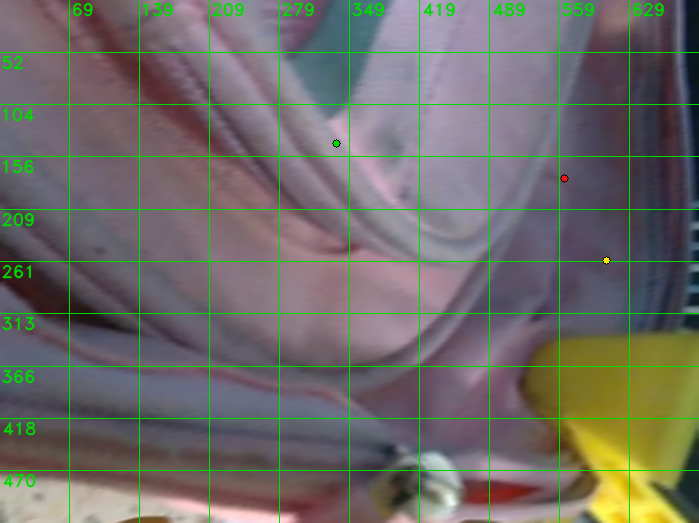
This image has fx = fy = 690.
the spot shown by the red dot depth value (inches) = 7.5
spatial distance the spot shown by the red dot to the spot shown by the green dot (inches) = 4.5
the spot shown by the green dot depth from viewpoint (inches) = 3.7
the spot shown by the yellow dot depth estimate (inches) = 7.4
